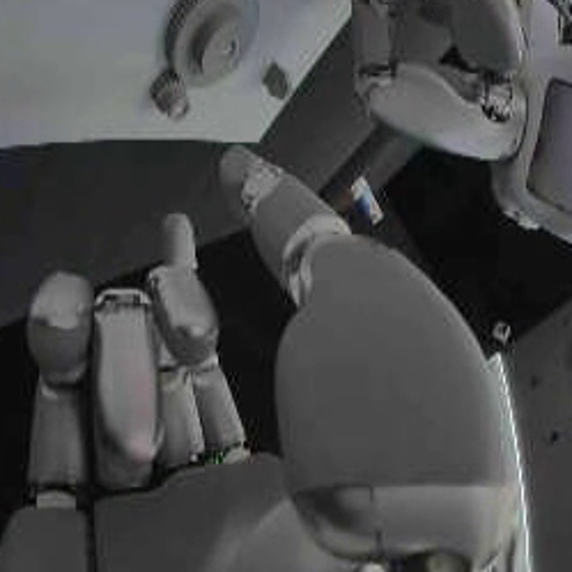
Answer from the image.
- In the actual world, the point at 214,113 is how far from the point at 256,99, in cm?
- 4.7 cm
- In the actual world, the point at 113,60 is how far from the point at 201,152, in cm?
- 14.1 cm
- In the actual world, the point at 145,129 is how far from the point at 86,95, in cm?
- 5.8 cm
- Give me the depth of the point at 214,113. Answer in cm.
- 23.0 cm
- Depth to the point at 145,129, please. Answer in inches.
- 7.3 in
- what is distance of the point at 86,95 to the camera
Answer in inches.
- 5.0 in
